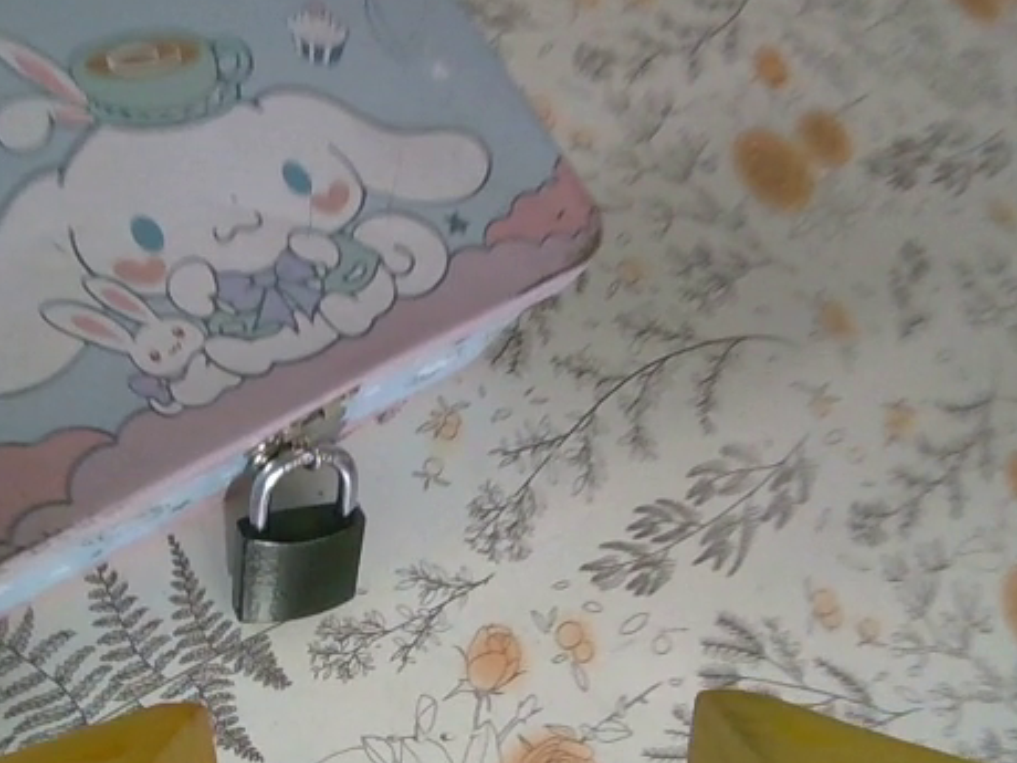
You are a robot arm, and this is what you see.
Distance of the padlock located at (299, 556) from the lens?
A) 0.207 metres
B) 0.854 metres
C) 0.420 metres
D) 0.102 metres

A

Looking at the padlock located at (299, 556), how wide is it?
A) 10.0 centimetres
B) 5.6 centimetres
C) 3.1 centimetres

C

